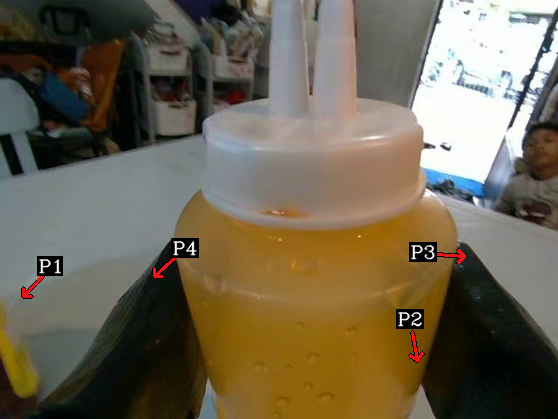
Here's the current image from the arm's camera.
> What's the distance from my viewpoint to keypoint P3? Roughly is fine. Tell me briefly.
It's about 0.07 metres away.
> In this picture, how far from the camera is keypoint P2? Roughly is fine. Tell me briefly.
I'd estimate 0.06 metres.
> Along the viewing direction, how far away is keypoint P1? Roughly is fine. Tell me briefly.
Roughly 0.26 metres from the viewpoint.
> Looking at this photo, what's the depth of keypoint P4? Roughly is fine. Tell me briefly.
I'd say 0.06 metres.
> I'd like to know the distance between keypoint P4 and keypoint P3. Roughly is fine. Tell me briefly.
Around 0.06 metres.
